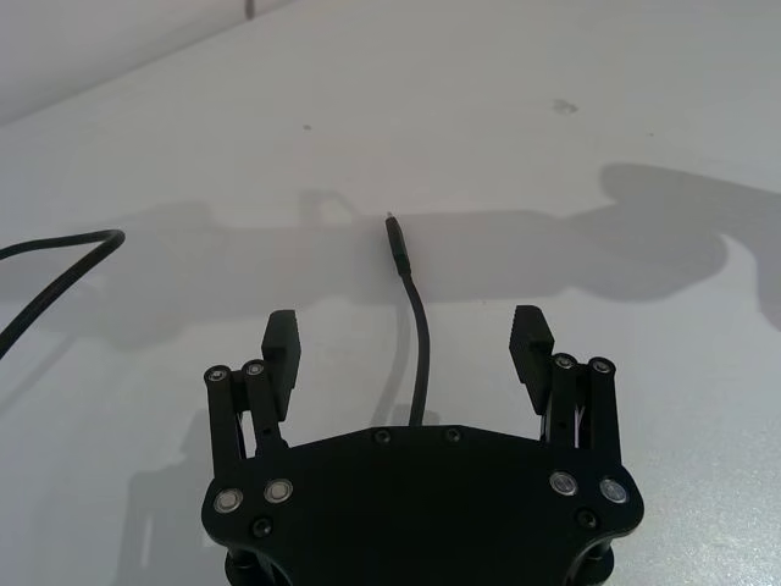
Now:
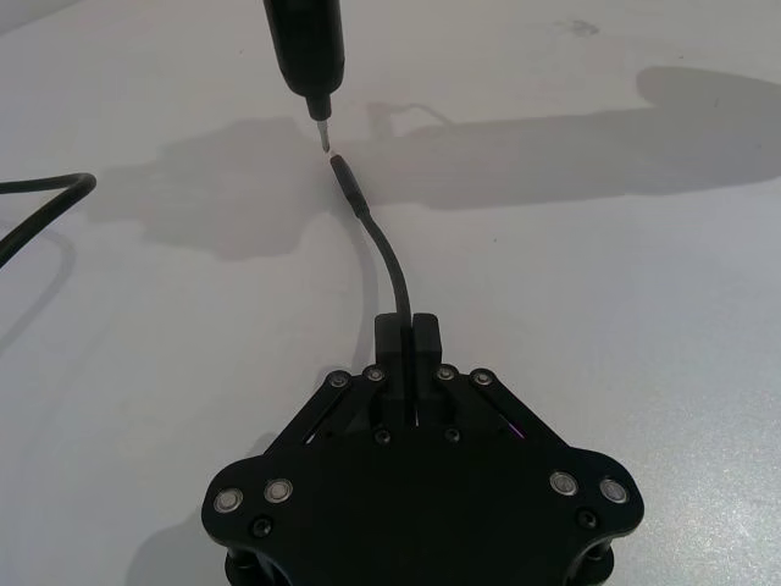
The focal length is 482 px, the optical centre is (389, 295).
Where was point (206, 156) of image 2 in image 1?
[230, 225]
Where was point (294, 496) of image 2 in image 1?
on the gripper
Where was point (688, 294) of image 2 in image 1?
[668, 359]
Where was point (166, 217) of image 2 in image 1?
[193, 281]
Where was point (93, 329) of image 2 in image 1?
[124, 384]
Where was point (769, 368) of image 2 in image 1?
[742, 429]
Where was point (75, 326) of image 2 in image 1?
[108, 381]
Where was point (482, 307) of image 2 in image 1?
[480, 369]
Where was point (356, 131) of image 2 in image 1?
[367, 203]
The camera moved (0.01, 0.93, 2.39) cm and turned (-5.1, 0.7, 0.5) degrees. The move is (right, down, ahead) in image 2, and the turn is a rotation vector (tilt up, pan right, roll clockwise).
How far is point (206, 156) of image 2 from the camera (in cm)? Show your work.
In image 1: (230, 225)
Lens distortion: small
Corrected for the turn = (230, 225) rotated by (5.1, -0.7, -0.5) degrees = (220, 182)
Disparity in y = 182 - 156 = 26 px
Pixels from centre = 182 - 295 = -113 px
Depth = (focal length * move down - pixels from centre * move ahead) / disparity = (482 * 0.93 - (-113) * 2.39) / 26 = (448.26 - (-270.07)) / 26 = 718.33 / 26 = 27.6 cm
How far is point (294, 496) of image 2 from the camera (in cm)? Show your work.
In image 1: it moves with the camera, so can't triangulate
Depth ≈ 10.1 cm
